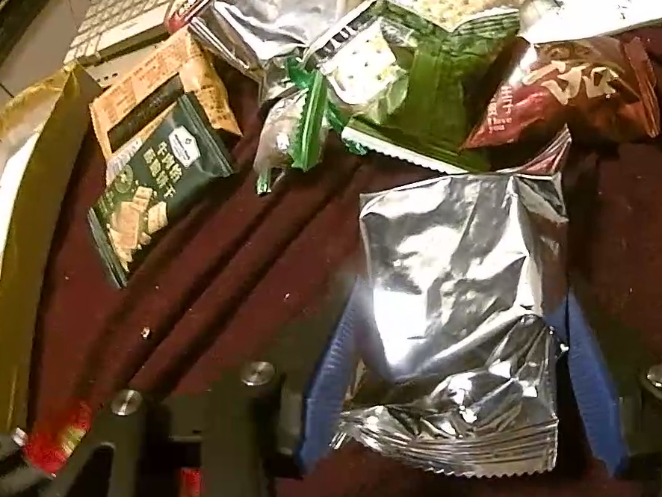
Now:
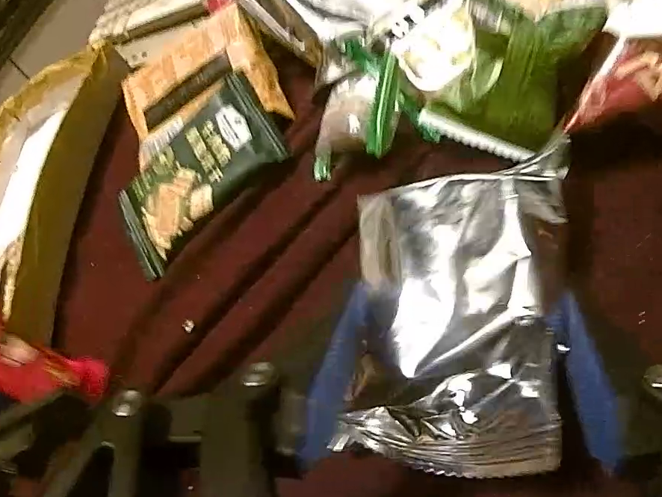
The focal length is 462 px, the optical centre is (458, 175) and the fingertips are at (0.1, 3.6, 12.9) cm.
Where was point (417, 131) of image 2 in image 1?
[344, 145]
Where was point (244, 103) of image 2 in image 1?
[194, 123]
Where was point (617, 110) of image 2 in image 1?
[527, 118]
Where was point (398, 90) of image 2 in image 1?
[326, 106]
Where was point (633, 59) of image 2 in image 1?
[543, 66]
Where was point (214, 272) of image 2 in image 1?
[170, 282]
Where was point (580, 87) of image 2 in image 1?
[489, 97]
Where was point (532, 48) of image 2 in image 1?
[437, 61]
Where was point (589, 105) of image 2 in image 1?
[496, 114]
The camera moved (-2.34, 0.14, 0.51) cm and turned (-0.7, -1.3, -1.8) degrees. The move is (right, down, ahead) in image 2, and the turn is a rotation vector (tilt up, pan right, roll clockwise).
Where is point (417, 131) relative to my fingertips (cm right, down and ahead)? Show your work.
Match in image 1: (344, 145)
Lens distortion: small
With the camera's turn undone = (344, 145) rotated by (0.7, 1.3, 1.8) degrees = (356, 136)
Parallax in x = 356 - 417 = -61 px
Pixels from centre = 356 - 458 = -102 px
Depth = (focal length * move right - pixels from centre * move ahead) / parallax = (462 * (-2.34) - (-102) * 0.51) / (-61) = (-1081.08 - (-52.02)) / (-61) = -1029.06 / (-61) = 16.9 cm
Right of the camera = (x - centre x) * depth / focal length = (417 - 458) * 16.9 / 462 = -1.5 cm
Down from the camera = (y - centre y) * depth / focal length = (131 - 175) * 16.9 / 462 = -1.6 cm
From the fingertips = (right, down, depth) - fingertips = (-1.5, -1.6, 16.9) - (0.1, 3.6, 12.9) = (-1.6, -5.2, 4.0) cm
Between the fingers? no
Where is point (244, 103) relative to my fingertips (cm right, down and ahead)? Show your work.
Match in image 1: (194, 123)
Lens distortion: too large to triangulate
Depth: about 18.6 cm
Right of the camera: about -9.4 cm
Down from the camera: about -3.1 cm
From the fingertips = (right, down, depth) - fingertips = (-9.4, -3.1, 18.6) - (0.1, 3.6, 12.9) = (-9.5, -6.7, 5.7) cm
Between the fingers? no
